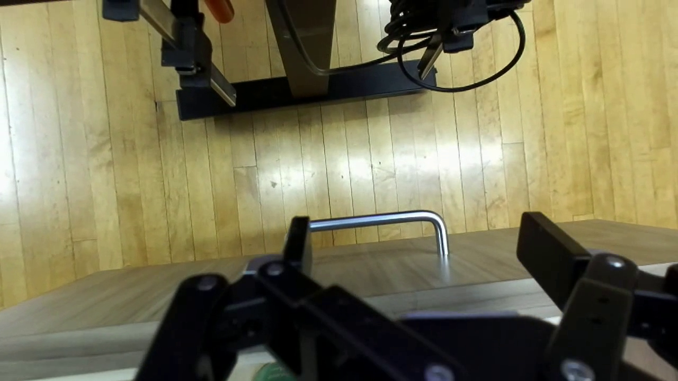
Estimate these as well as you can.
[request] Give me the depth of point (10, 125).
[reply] 37.2 inches.
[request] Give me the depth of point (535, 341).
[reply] 3.5 inches.
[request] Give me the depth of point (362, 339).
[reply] 3.2 inches.
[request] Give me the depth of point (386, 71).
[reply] 34.5 inches.
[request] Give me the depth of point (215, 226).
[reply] 37.6 inches.
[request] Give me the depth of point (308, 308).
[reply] 3.6 inches.
